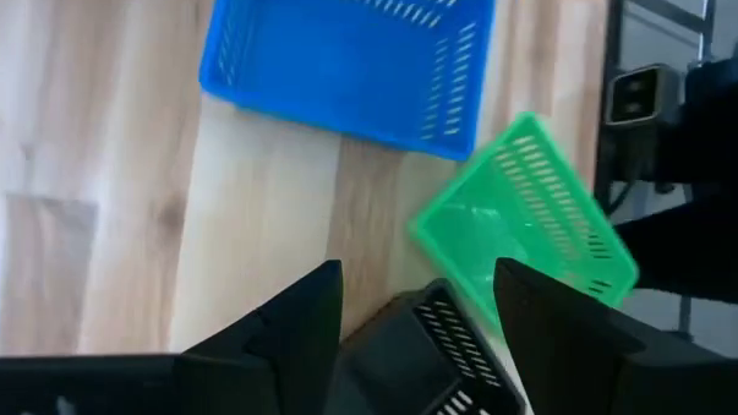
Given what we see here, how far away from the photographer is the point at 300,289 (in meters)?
0.085

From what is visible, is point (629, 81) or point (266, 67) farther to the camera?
point (629, 81)

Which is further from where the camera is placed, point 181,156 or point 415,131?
point 415,131

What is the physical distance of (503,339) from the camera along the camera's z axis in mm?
296

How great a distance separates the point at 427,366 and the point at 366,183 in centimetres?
13.9

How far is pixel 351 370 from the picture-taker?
10.38 inches

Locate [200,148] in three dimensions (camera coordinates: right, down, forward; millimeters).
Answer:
(-101, -35, 240)

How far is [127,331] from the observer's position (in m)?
0.225

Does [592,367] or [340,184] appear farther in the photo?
[340,184]

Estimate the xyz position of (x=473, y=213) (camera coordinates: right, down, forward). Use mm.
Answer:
(80, 5, 300)

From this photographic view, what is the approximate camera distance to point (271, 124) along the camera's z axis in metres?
0.254

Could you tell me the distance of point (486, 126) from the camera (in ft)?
1.003

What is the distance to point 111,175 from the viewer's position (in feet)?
0.736

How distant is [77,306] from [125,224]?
0.049 m

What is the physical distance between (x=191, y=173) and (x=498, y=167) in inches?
8.41

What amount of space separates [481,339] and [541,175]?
0.125 metres

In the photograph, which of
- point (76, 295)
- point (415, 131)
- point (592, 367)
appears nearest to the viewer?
point (592, 367)

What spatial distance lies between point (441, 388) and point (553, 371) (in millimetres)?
234

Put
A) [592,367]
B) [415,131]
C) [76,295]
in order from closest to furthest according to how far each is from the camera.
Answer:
[592,367]
[76,295]
[415,131]

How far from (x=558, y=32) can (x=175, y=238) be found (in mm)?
338

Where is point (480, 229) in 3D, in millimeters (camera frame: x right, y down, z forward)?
(86, 17, 302)

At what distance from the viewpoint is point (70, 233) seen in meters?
0.217

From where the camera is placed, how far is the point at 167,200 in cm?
23.3
